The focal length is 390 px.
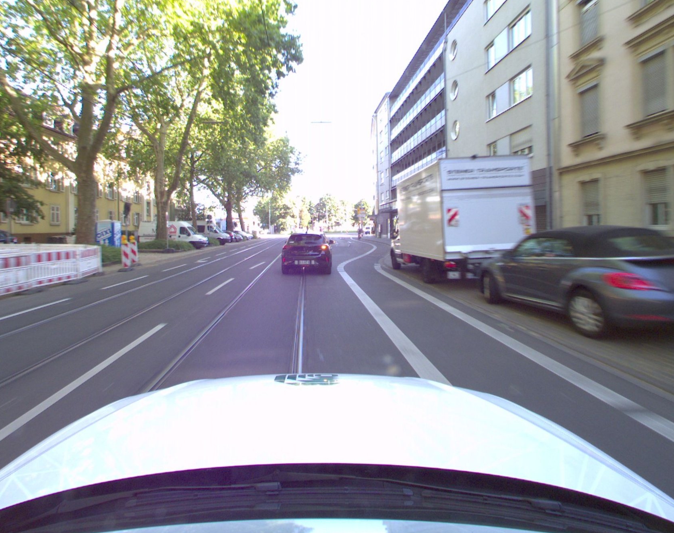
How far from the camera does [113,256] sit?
17.8 meters

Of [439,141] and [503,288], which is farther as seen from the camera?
[439,141]

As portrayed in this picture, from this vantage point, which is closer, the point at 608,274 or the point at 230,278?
the point at 608,274

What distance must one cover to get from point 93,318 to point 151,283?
15.6ft

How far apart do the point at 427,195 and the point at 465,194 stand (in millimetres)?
1461

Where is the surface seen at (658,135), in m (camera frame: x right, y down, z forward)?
(9.45, -3.89, 12.22)

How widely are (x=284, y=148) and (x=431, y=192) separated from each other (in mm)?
45491

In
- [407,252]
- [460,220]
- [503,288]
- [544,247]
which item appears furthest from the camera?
[407,252]

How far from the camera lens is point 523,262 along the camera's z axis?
714 centimetres

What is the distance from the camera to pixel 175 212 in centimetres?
6244

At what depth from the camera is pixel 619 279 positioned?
17.6 ft

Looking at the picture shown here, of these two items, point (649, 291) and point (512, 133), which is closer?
point (649, 291)

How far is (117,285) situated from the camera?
10.8 m

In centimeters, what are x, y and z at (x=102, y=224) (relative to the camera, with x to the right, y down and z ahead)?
(-1495, -265, 2328)

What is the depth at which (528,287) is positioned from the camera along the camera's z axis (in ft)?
23.1

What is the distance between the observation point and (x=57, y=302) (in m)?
8.16

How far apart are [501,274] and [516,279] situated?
516 mm

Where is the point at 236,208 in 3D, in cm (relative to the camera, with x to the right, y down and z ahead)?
(-1833, -1044, 6768)

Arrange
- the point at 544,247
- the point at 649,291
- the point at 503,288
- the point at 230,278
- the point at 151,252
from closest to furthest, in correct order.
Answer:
the point at 649,291, the point at 544,247, the point at 503,288, the point at 230,278, the point at 151,252

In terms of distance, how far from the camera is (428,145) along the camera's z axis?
36885 millimetres

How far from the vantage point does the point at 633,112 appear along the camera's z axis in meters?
12.9

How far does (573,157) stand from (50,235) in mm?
37925

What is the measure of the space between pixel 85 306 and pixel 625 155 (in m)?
16.1
